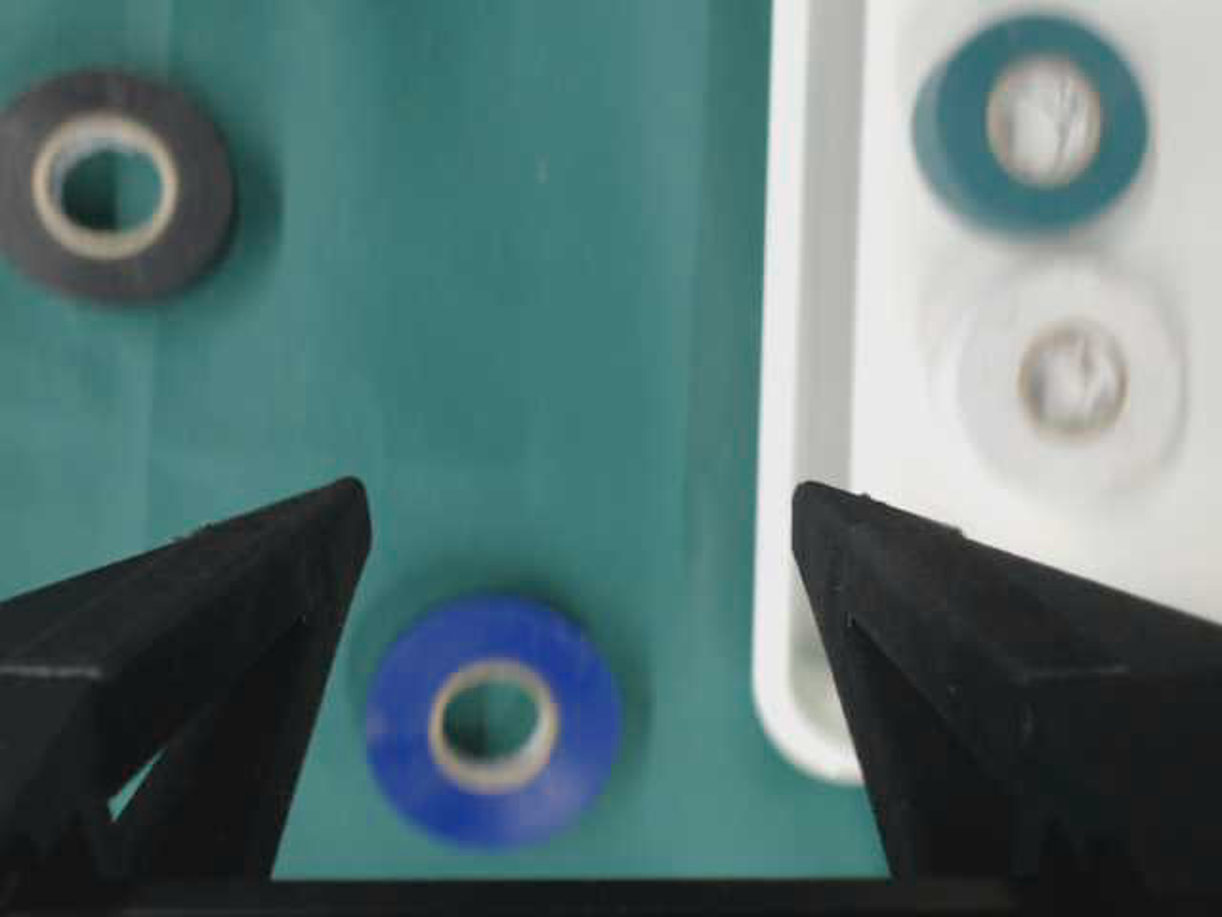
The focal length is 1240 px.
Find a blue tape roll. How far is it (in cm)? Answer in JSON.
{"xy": [503, 807], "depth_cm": 36.4}
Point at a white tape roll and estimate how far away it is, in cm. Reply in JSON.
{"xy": [1072, 358], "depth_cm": 39.8}
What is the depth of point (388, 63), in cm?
36.7
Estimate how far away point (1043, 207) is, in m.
0.386
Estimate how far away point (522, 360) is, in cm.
37.4
